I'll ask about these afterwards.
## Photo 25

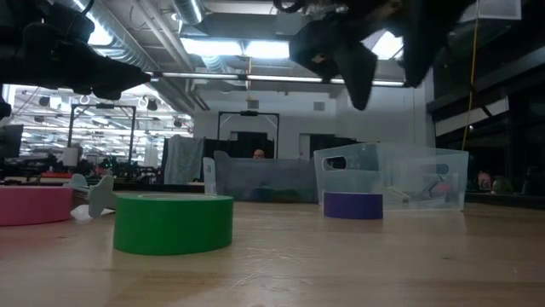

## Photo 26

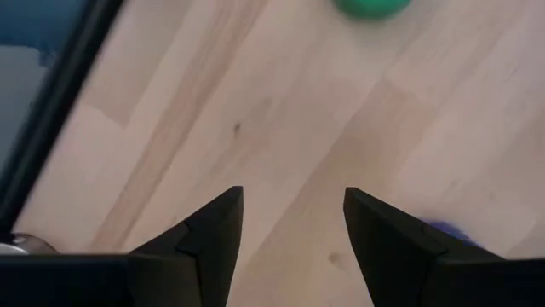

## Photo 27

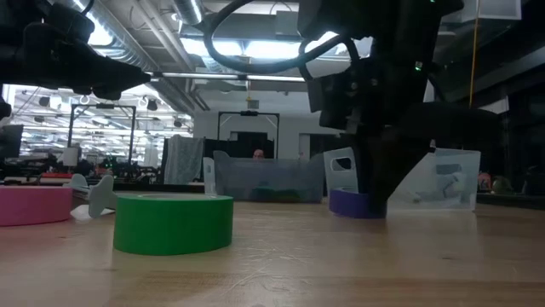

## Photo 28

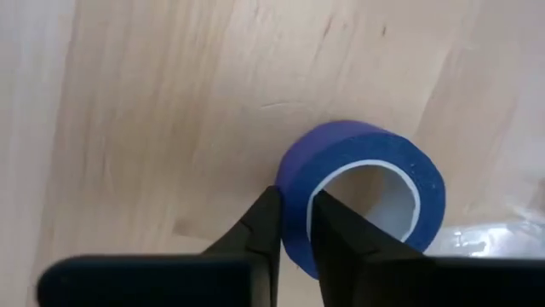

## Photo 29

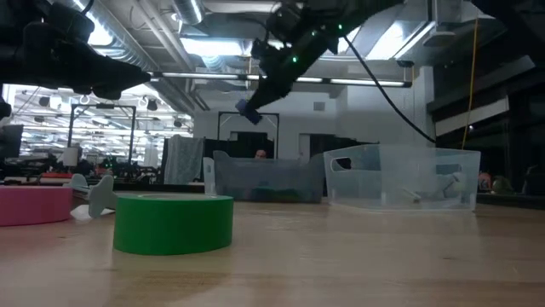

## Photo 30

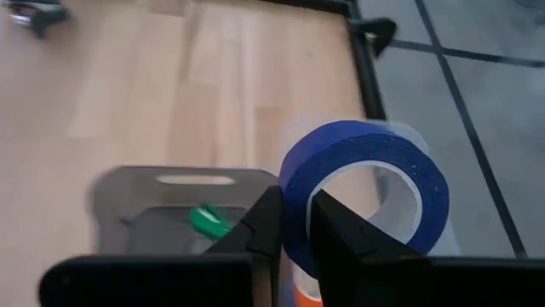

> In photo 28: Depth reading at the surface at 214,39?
around 9.6 cm
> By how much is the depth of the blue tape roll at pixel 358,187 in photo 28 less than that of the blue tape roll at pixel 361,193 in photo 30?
19.0 cm
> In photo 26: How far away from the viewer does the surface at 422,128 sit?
around 18.6 cm
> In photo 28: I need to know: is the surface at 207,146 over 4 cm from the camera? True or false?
true
